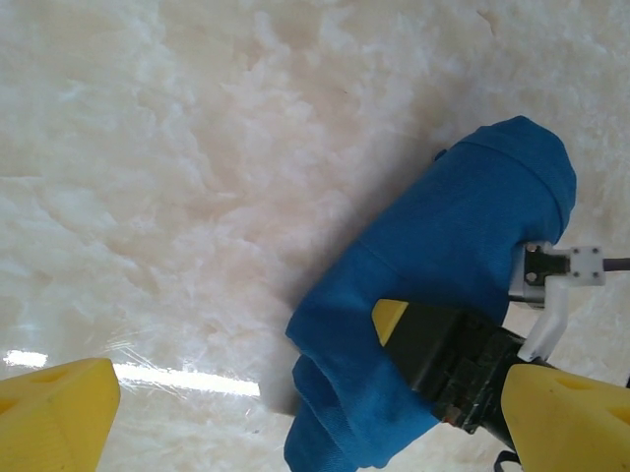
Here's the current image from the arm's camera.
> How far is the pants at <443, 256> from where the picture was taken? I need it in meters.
I'd say 0.26 meters.
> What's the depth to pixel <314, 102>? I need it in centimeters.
I'd say 30 centimeters.
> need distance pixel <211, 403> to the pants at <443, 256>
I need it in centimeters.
approx 22 centimeters
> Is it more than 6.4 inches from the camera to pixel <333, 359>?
yes
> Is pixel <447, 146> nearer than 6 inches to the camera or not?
no
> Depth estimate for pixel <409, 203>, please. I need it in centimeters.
The depth is 29 centimeters.
